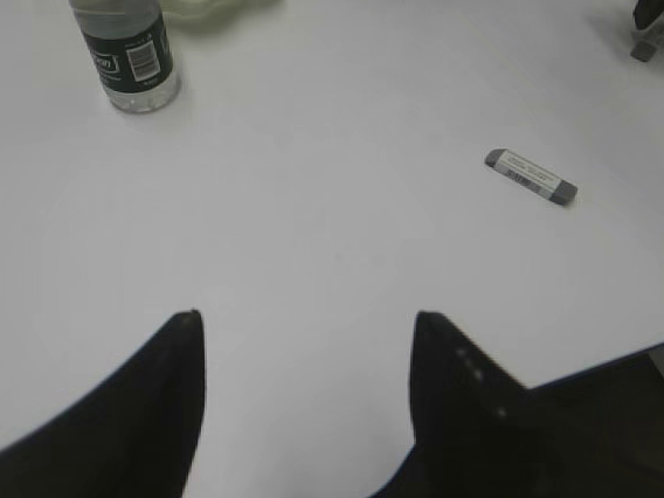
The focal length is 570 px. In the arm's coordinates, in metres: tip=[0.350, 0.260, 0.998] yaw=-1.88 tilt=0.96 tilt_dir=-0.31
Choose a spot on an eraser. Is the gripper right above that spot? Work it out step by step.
Eraser: at (512, 166)
Going straight down, the gripper lands at: (296, 497)
Offset right in the image ≈ 0.155 m
Offset up in the image ≈ 0.215 m
Image right, in the arm's axes = (cos(yaw), sin(yaw)) = (cos(-1.88), sin(-1.88)) = (-0.304, -0.953)
Image up, in the arm's axes = (-sin(yaw), cos(yaw)) = (0.953, -0.304)
Move = offset right × image right + offset up × image up = 0.155 × (-0.304, -0.953) + 0.215 × (0.953, -0.304) = (0.158, -0.213) m
Goal = tip + move = (0.350, 0.260) + (0.158, -0.213) = (0.508, 0.047) m
Distance to move = √(0.158² + (-0.213)²) = 0.265 m
Lined up (within 0.02 m)? 0.265 ≥ 0.02, so no
